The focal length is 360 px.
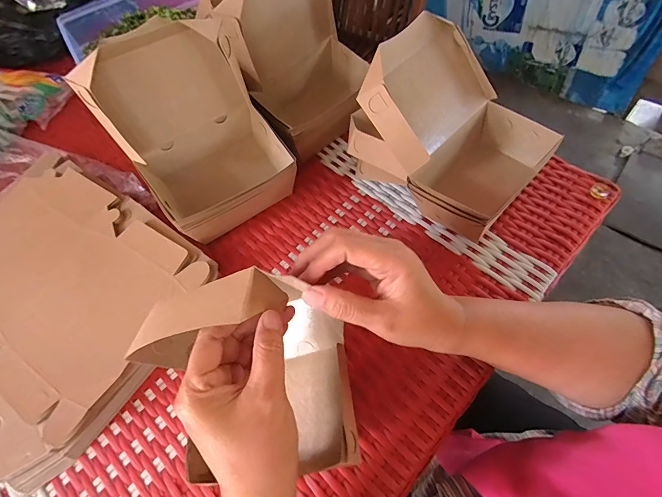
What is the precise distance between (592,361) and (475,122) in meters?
0.27

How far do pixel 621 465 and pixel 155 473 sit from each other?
1.183ft

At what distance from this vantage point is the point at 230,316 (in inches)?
8.97

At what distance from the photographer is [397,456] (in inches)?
11.68

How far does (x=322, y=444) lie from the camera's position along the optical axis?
285mm

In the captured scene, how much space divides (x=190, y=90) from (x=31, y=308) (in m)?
0.28

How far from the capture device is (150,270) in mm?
390

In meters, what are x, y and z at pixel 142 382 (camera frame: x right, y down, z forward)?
(-0.186, 0.134, 0.359)

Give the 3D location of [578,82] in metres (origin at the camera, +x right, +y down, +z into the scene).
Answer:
(0.996, -0.664, 1.395)

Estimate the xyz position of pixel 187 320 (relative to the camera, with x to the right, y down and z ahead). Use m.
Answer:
(-0.100, 0.050, 0.252)

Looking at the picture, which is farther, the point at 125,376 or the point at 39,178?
the point at 39,178

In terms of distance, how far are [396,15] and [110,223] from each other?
97.7 cm

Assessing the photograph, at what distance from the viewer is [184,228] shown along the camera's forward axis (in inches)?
14.73

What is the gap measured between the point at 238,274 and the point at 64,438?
0.742 ft

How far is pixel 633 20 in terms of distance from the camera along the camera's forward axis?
1.14 meters

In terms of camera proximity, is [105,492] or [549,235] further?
[549,235]

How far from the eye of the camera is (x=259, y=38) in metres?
0.40

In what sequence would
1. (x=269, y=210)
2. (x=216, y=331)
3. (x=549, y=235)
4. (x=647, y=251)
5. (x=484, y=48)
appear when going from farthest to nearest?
(x=484, y=48)
(x=647, y=251)
(x=269, y=210)
(x=549, y=235)
(x=216, y=331)

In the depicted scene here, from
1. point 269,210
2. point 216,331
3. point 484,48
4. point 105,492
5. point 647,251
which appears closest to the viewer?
point 216,331

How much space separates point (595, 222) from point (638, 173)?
4.228 ft

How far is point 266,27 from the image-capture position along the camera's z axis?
39.4cm

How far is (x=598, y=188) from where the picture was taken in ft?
1.31

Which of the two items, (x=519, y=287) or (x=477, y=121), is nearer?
(x=519, y=287)
